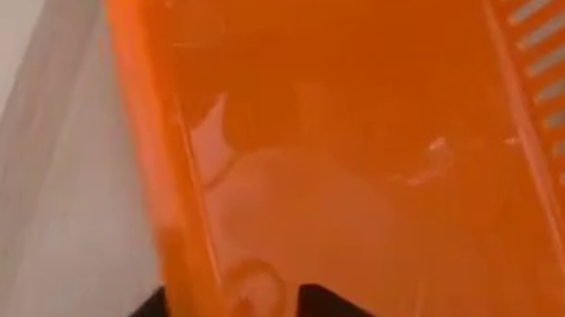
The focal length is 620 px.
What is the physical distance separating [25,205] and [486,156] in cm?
11.3

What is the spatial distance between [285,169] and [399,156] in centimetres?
2.9

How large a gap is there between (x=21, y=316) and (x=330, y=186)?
0.257 feet

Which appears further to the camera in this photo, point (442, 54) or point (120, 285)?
point (442, 54)

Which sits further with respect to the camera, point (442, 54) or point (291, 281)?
point (442, 54)

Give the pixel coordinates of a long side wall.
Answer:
(181, 217)

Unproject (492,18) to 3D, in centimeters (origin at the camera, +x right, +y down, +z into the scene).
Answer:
(5.3, -3.6, 17.1)

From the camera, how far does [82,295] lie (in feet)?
0.44

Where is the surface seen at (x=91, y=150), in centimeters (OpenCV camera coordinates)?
(-4.6, -0.2, 14.2)

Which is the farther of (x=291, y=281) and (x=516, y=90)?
(x=516, y=90)

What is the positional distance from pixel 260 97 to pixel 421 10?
0.162 feet

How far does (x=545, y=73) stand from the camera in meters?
0.16

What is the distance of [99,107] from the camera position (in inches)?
5.73

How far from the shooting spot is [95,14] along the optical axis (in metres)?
0.15

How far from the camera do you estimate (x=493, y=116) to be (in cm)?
16.5

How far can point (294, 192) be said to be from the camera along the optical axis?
0.15 m

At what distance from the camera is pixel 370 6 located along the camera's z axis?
6.48 inches

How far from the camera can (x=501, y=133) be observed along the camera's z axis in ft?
0.54
